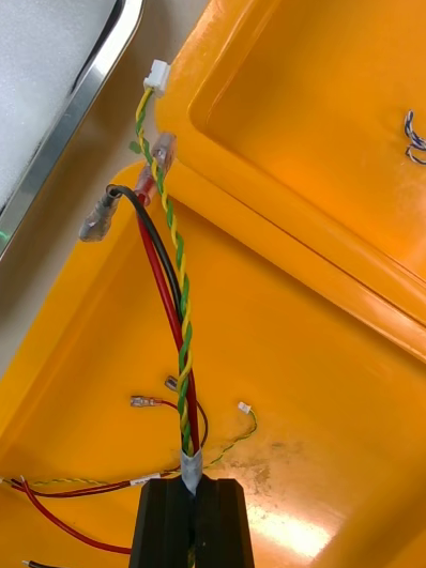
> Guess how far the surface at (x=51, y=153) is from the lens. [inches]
Approximately 8.7 in.
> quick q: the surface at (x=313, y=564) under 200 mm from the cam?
No.
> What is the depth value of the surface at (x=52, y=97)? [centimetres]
Around 23.4 cm.
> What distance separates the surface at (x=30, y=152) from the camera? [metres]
I'd say 0.242 m.
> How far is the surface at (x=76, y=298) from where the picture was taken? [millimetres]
Depth: 207 mm.
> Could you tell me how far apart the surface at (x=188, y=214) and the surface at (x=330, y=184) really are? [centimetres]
I get 8.6 cm.
